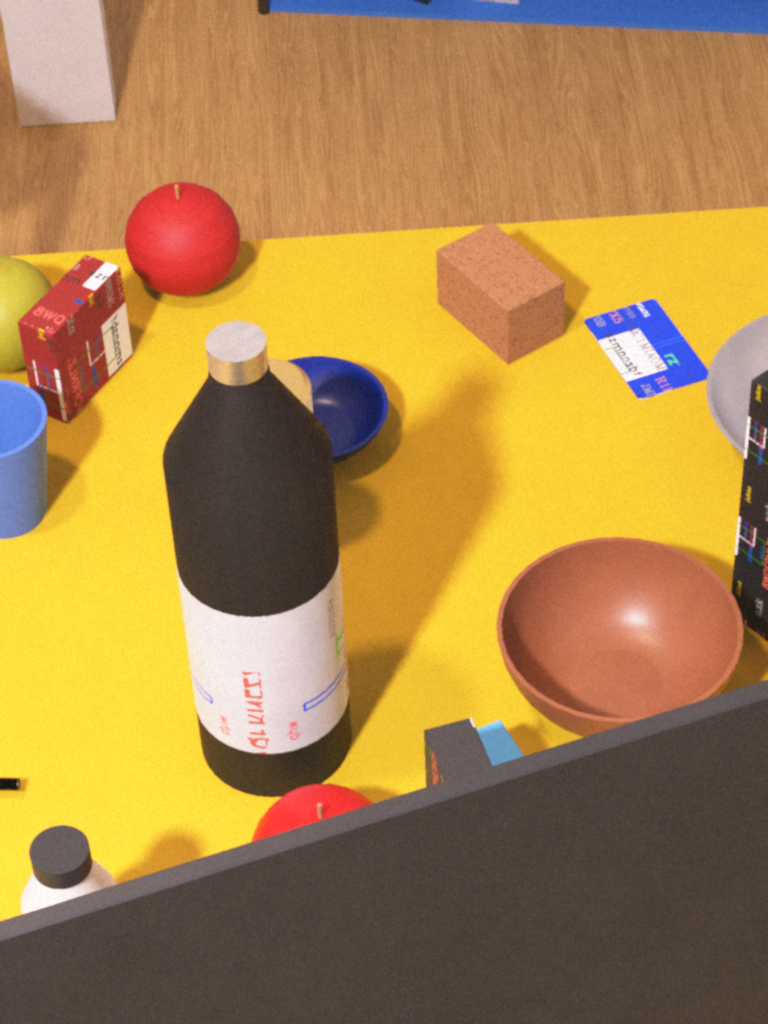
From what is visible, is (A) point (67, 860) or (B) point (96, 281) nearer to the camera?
(A) point (67, 860)

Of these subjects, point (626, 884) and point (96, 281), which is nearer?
point (626, 884)

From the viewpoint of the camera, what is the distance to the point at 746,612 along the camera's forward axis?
152.1cm

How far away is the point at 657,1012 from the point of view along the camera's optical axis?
1.052 m

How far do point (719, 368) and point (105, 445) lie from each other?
400 mm

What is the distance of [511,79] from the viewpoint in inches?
124.83

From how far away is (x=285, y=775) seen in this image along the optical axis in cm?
143.8

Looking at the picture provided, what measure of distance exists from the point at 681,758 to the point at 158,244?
33.78 inches

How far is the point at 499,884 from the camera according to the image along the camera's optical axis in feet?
3.104

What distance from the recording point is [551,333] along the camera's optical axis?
1.703m

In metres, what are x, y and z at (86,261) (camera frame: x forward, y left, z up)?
(1.661, 0.194, 0.164)

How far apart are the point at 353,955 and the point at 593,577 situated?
23.68 inches

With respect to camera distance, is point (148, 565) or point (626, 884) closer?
point (626, 884)

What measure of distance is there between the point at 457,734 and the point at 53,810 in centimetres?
25.2

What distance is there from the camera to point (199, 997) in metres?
0.928

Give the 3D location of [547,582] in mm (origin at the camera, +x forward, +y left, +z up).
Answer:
(1506, -97, -42)

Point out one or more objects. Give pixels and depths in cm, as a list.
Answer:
- bottle (259, 573): 131.6 cm

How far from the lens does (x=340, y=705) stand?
1.432m
